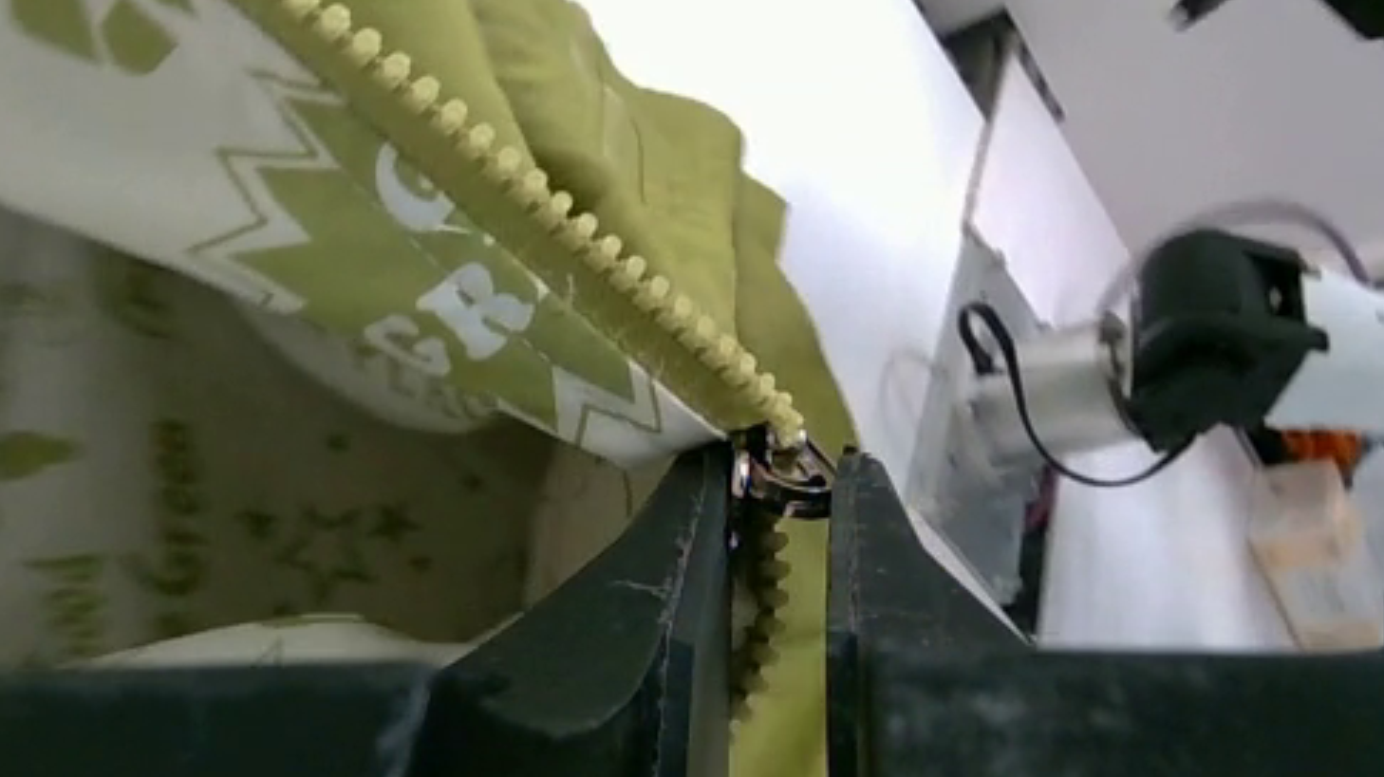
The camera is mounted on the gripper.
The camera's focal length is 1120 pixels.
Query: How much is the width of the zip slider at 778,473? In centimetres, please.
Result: 1.2 cm
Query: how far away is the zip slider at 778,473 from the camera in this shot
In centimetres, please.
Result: 13.4 cm
